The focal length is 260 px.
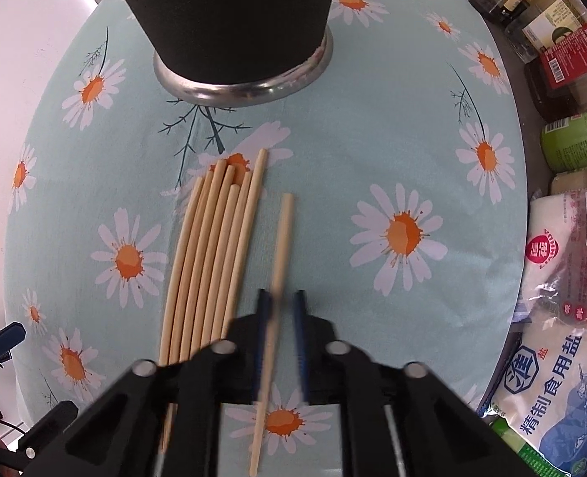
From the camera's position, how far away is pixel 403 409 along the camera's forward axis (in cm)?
5.8

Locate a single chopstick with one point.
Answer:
(283, 235)

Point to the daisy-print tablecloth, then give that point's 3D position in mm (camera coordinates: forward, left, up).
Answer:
[364, 148], at (132, -40, 49)

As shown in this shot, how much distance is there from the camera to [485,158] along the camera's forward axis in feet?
0.453

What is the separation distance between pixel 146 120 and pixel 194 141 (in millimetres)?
37

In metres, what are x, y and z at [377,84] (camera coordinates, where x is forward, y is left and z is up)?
(0.133, -0.054, 0.096)

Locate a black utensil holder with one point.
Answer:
[231, 15]

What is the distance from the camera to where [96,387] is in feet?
0.387

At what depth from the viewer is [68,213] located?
118 millimetres

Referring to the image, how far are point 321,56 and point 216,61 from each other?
66 mm

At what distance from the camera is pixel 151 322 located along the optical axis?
4.83 inches

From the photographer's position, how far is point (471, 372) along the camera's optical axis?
13.7 centimetres

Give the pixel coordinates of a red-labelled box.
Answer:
(573, 52)

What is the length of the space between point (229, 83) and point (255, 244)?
8.8 centimetres

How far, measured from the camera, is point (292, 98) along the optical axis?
129 mm

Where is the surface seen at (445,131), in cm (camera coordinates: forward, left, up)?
(13.6, -10.1, 6.9)

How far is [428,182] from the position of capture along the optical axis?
5.29 inches

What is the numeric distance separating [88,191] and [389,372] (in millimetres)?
182

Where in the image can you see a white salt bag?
(564, 377)
